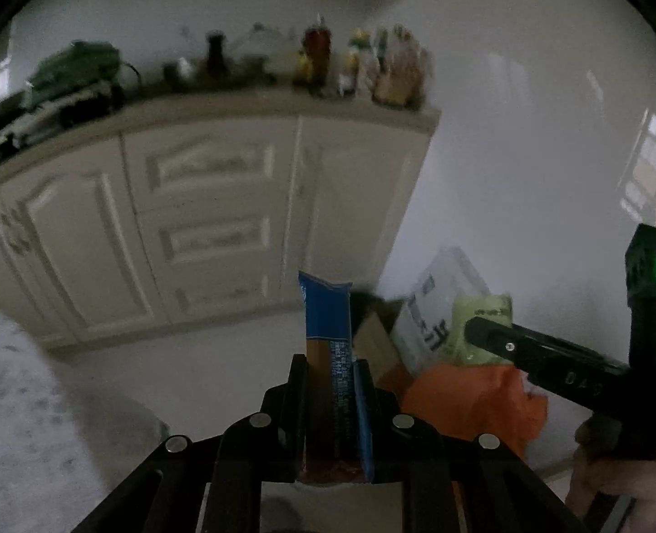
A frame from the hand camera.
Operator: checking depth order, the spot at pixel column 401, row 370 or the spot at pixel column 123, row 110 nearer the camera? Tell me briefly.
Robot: The spot at pixel column 123, row 110, it seems.
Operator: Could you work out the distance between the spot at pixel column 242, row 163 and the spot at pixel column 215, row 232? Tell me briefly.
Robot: roughly 20.2 centimetres
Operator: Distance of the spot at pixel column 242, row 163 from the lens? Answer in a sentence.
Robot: It's roughly 62.2 centimetres from the lens.
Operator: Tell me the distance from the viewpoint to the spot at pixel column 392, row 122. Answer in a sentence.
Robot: It's about 68.5 centimetres away.
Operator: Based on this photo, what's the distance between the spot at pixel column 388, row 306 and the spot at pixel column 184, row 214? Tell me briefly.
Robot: Approximately 69.8 centimetres.
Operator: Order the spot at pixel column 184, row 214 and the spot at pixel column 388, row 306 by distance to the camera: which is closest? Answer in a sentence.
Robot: Pretty sure it's the spot at pixel column 184, row 214.
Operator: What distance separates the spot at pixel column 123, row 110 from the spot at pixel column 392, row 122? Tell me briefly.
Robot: Estimated: 64.9 centimetres.
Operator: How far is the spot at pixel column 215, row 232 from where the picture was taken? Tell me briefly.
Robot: Approximately 71.9 centimetres.
